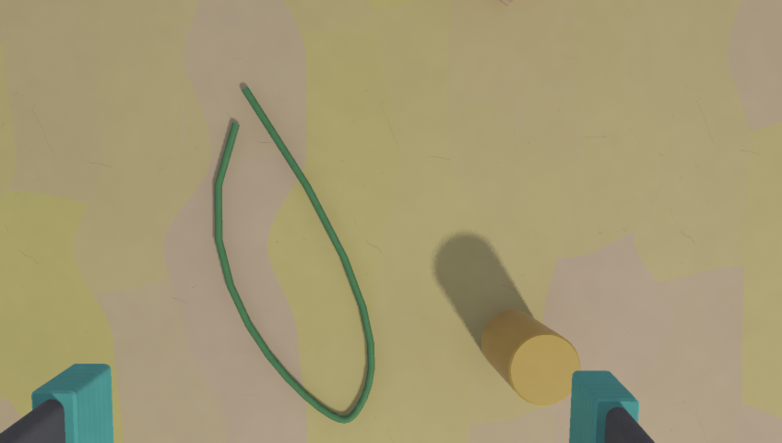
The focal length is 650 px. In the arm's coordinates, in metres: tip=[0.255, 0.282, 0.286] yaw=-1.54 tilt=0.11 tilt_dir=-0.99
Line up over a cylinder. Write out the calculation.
Cylinder: pixel (530, 357)
Spot straight below the gripper: (334, 278)
Offset right in the image ~ 0.086 m
Offset up in the image ~ -0.028 m
Image right, in the arm's axes = (cos(yaw), sin(yaw)) = (cos(-1.54), sin(-1.54)) = (0.031, -1.000)
Image up, in the arm's axes = (-sin(yaw), cos(yaw)) = (1.000, 0.031)
Move = offset right * image right + offset up * image up = 0.086 * (0.031, -1.000) + (-0.028) * (1.000, 0.031) = (-0.025, -0.087) m
Goal = tip + move = (0.255, 0.282) + (-0.025, -0.087) = (0.230, 0.195) m
Length of the move = sqrt((-0.025)**2 + (-0.087)**2) = 0.091 m
Lined up already (within 0.02 m)? 0.091 >= 0.02, so no
